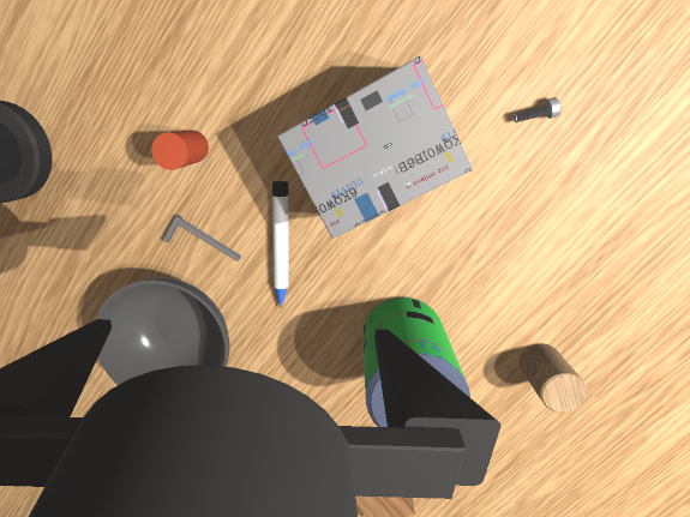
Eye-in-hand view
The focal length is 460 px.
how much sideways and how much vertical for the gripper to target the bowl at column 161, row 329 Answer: left by 0.123 metres, then down by 0.187 metres
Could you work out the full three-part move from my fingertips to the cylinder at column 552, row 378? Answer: right by 0.221 metres, then down by 0.174 metres, then forward by 0.164 metres
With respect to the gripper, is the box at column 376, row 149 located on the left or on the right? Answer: right
